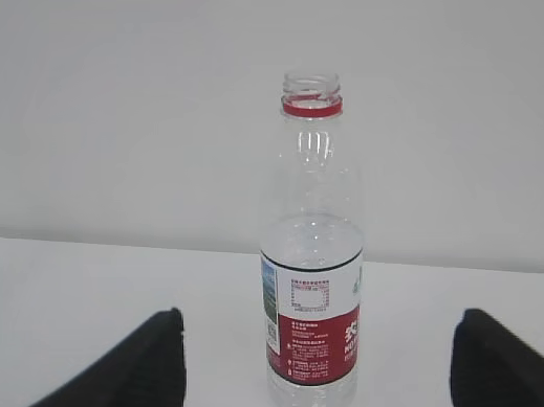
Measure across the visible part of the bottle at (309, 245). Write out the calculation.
Real size ≈ 5.8 cm
Opposite edges: (261, 245), (363, 245)
Apparent size = 363 - 261 = 102 px
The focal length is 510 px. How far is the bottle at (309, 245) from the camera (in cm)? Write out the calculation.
Depth = focal length × real size / apparent size = 510 × 5.8 / 102 = 29.0 cm
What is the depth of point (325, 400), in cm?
33.6
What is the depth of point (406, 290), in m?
0.47
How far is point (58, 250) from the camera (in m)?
0.52
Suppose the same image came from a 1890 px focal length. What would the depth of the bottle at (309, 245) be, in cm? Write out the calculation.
Depth = focal length × real size / apparent size = 1890 × 5.8 / 102 = 107.5 cm
